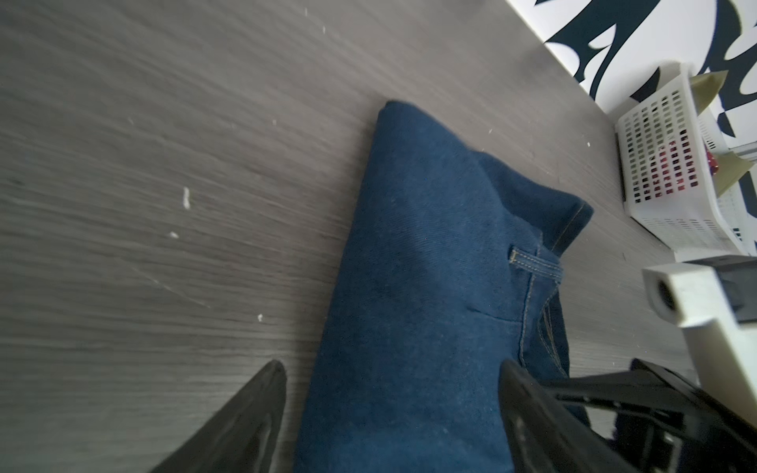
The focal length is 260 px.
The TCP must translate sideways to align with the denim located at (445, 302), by 0.036 m to the right.
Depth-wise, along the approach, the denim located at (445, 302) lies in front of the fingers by 0.058 m.
